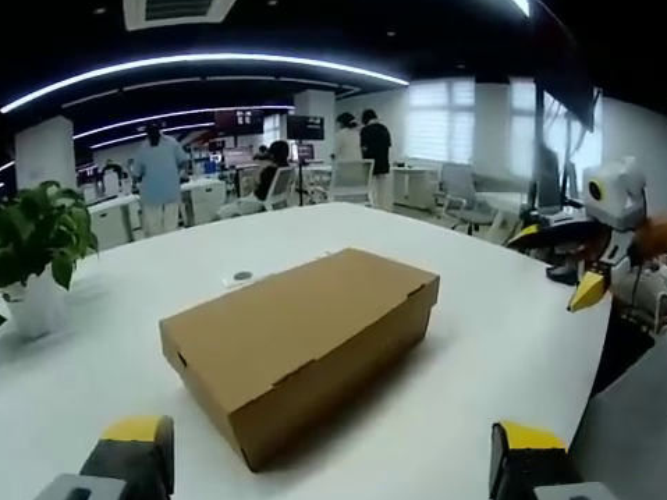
From the viewpoint of this photo, point column 185, row 220 is 280 cm away.
The brown cardboard shoe box at column 300, row 344 lies at a distance from point column 185, row 220 of about 301 cm.
In this image, the depth of the brown cardboard shoe box at column 300, row 344 is roughly 23 cm.
Measured from the camera, point column 343, row 272 sits behind point column 407, row 389 by 8 cm.
